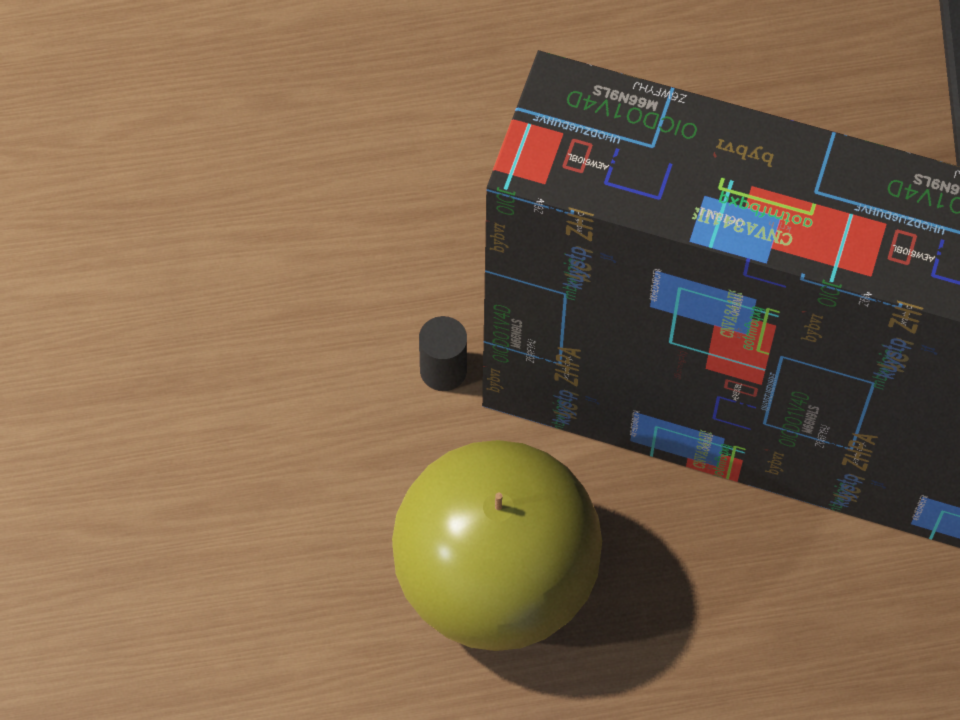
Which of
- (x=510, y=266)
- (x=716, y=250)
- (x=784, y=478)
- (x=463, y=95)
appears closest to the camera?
(x=716, y=250)

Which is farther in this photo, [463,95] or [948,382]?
[463,95]

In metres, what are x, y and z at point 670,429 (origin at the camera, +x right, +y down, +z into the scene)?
(0.073, 0.027, 0.950)

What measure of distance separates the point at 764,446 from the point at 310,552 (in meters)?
0.179

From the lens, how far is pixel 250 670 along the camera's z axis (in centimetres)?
93.7

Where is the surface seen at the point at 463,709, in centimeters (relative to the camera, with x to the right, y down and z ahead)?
(-0.6, 13.1, 93.0)

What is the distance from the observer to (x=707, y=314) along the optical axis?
0.861 m

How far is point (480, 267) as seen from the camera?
1015 mm

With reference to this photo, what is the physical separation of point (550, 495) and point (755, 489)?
0.366 ft

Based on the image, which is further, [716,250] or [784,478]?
[784,478]

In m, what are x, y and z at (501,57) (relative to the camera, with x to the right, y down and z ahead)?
(0.009, -0.129, 1.060)

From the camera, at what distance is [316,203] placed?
1.028 metres

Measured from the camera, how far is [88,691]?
0.933m

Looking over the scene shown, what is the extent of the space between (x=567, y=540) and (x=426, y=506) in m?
0.052

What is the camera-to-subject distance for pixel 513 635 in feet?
2.951

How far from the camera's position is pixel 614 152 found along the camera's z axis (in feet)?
2.750

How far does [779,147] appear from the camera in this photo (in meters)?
0.840

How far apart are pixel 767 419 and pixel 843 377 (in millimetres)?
54

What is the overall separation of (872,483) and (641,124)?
0.596 feet

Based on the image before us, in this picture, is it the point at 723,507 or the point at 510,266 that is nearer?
the point at 510,266

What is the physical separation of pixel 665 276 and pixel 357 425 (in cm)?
18.4

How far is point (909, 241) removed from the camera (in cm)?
82.4

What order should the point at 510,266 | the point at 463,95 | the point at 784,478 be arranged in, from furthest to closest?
1. the point at 463,95
2. the point at 784,478
3. the point at 510,266
